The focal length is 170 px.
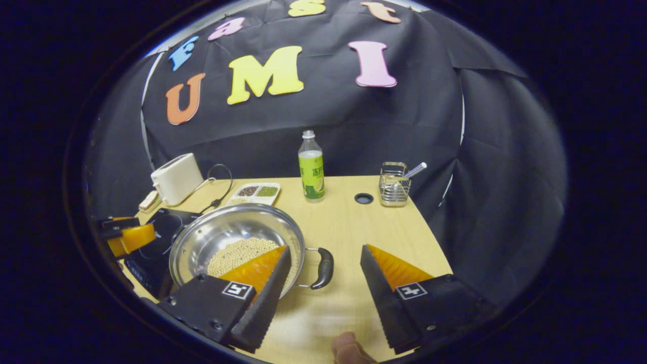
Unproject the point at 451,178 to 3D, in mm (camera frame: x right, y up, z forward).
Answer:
(647, 46, 645)

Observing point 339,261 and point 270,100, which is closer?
point 339,261

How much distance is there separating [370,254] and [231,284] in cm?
10.8

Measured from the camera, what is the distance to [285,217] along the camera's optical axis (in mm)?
294

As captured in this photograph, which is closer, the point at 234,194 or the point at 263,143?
the point at 234,194

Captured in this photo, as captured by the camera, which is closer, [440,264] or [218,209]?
[440,264]

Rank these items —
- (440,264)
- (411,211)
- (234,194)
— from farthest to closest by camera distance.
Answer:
(234,194), (411,211), (440,264)

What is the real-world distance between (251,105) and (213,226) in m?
0.565

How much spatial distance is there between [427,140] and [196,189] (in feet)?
3.372

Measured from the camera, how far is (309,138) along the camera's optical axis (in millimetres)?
376

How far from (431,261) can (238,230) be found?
407 mm

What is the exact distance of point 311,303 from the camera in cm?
19.6

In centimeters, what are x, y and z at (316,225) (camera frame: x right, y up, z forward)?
(-1.9, -10.4, 37.1)

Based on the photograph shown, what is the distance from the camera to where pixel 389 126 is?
1.901ft

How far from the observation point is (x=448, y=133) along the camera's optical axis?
0.535 metres

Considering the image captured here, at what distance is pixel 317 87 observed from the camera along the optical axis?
0.525m

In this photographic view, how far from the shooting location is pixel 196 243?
24.8 cm

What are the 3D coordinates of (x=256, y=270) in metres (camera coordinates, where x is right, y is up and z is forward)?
(-0.050, -0.069, 0.096)

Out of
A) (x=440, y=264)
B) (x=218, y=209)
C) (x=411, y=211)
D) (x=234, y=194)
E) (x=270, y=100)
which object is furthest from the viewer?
(x=270, y=100)

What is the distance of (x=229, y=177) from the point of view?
0.705m

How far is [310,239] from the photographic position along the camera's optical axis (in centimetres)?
33.0

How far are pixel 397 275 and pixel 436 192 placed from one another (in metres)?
0.814

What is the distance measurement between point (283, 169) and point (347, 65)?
1.891ft
